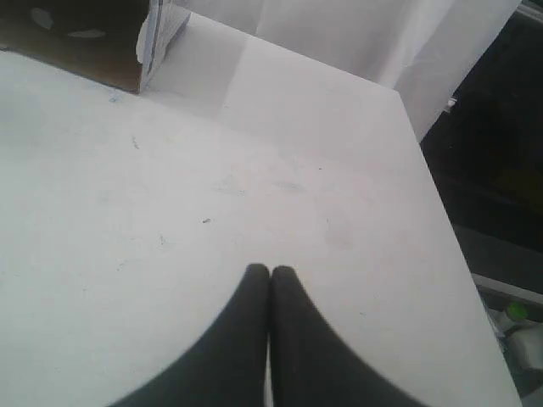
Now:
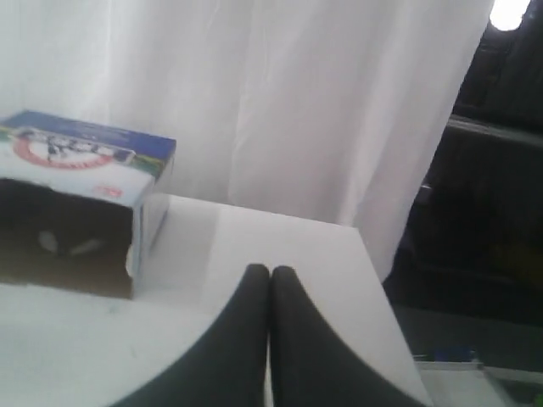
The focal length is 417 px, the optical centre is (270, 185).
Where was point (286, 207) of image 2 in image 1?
[319, 59]
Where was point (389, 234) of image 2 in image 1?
[425, 114]
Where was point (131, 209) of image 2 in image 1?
out of view
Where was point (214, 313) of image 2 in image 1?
[233, 132]
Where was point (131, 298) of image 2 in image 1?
[137, 93]
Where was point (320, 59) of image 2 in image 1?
out of view
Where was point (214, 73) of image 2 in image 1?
out of view
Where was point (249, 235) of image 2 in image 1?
[278, 70]
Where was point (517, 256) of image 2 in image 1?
[525, 183]
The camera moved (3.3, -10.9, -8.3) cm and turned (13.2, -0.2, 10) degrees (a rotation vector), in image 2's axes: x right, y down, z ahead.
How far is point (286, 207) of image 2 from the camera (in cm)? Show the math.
Same point in image 1: (319, 59)
Lens distortion: small
Without the rotation = (319, 59) rotated by (-13.2, 0.2, -10) degrees = (305, 152)
Disparity in y = 152 - 207 = -55 px
Pixels from centre = 152 - 185 = -33 px
Depth = (focal length * move down - pixels from centre * move ahead) / disparity = (417 * (-10.9) - (-33) * (-8.3)) / (-55) = (-4545.3 - 273.9) / (-55) = -4819.2 / (-55) = 87.6 cm
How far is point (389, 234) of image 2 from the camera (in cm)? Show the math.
Same point in image 1: (425, 114)
Lens distortion: small
Without the rotation = (425, 114) rotated by (-13.2, 0.2, -10) degrees = (417, 185)
Disparity in y = 185 - 234 = -49 px
Pixels from centre = 185 - 185 = 0 px
Depth = (focal length * move down - pixels from centre * move ahead) / disparity = (417 * (-10.9) - 0 * (-8.3)) / (-49) = (-4545.3 - 0) / (-49) = -4545.3 / (-49) = 92.8 cm
